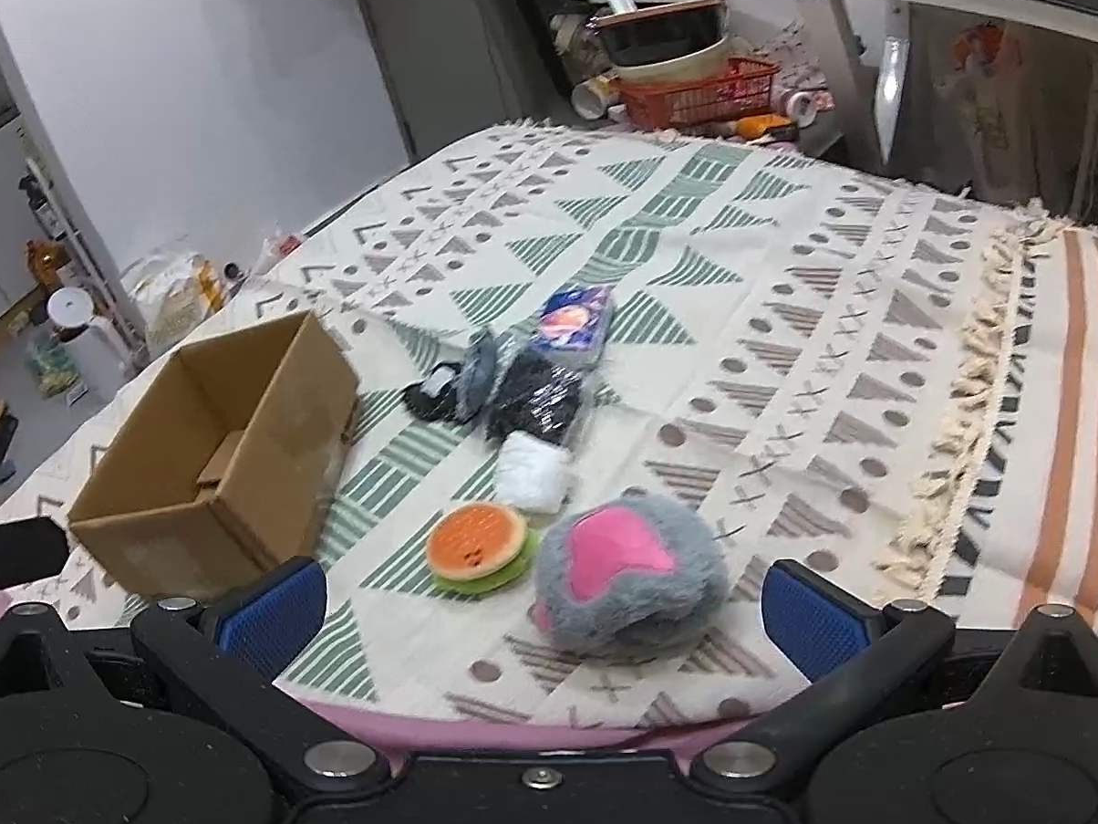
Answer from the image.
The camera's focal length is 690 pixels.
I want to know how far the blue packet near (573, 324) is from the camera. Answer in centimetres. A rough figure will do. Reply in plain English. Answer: Looks like 49 centimetres.
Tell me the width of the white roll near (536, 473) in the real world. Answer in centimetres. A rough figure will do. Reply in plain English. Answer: Just about 5 centimetres.
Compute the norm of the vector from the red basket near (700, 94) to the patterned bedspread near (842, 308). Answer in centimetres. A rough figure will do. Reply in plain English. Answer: Around 40 centimetres.
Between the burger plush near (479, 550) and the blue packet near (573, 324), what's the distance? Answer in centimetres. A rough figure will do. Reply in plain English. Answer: The distance is about 19 centimetres.
